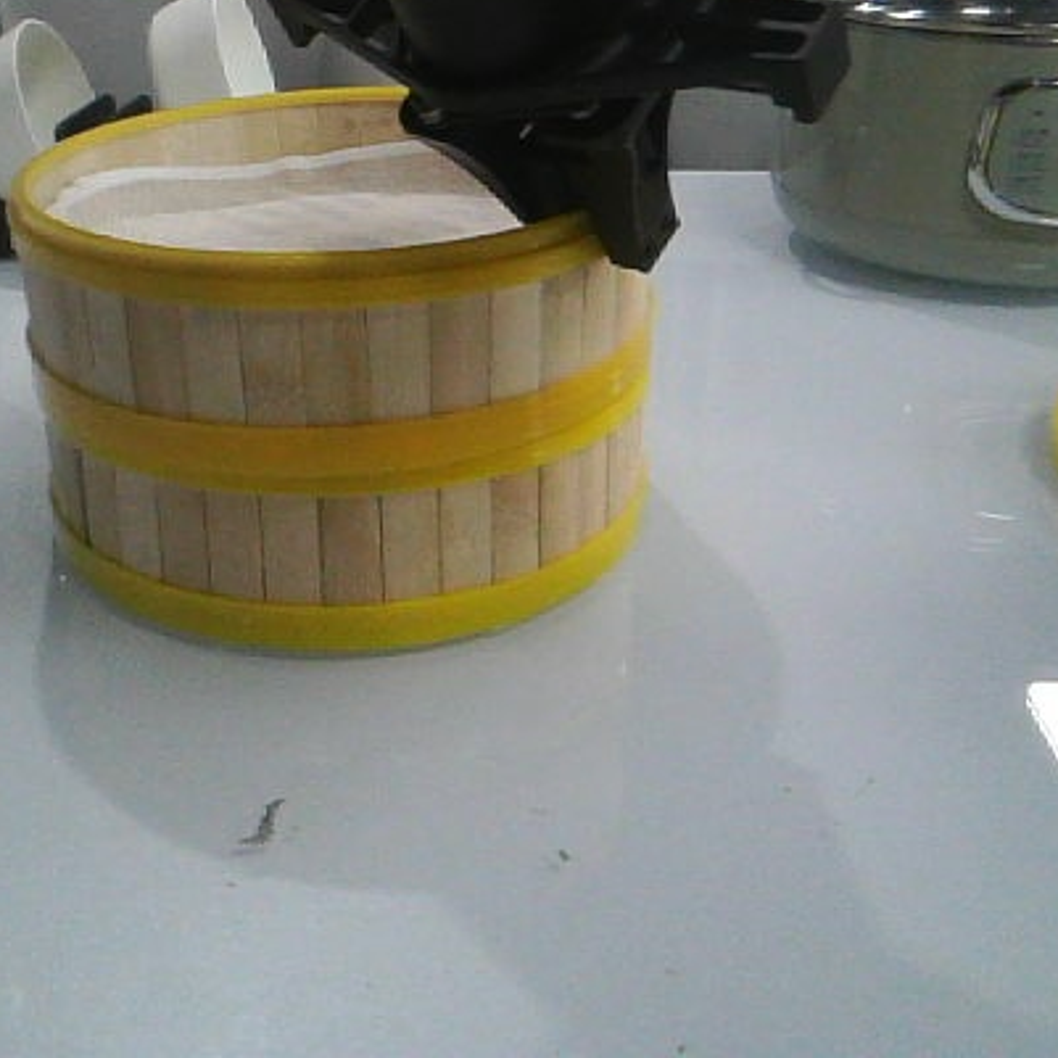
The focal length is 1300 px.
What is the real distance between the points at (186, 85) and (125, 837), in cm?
49.5
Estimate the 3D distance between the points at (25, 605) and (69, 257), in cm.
12.7
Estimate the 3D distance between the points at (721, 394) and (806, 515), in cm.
11.5
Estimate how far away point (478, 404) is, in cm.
37.5
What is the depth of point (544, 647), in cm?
41.0
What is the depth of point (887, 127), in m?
0.672
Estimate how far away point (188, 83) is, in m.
0.725
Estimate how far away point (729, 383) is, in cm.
60.2
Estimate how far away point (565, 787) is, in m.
0.351
